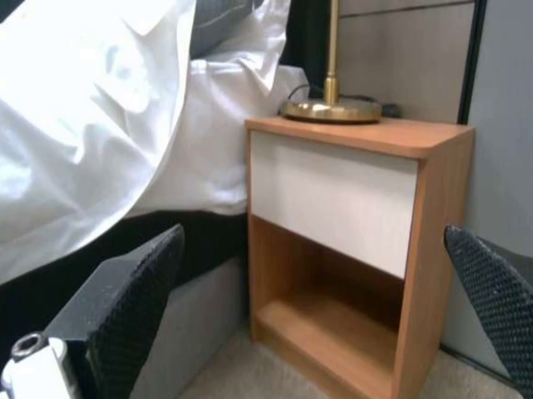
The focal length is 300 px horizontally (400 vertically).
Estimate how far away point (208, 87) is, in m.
0.587
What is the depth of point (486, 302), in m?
0.097
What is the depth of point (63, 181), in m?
0.379
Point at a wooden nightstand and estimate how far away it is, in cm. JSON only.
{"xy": [360, 245], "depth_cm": 52.9}
